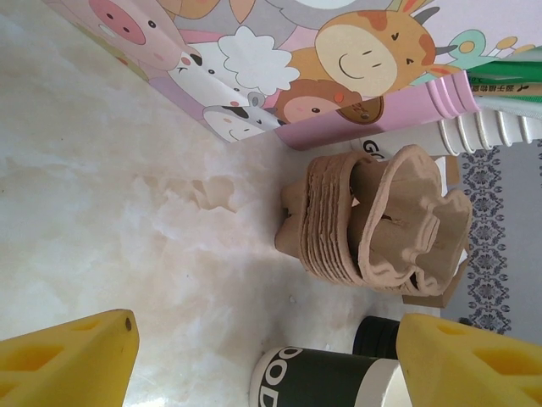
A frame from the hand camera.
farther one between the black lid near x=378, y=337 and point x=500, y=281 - point x=500, y=281
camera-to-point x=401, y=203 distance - 28.8 centimeters
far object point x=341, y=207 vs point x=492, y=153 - point x=492, y=153
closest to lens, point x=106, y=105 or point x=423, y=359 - point x=423, y=359
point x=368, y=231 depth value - 21.7 centimeters
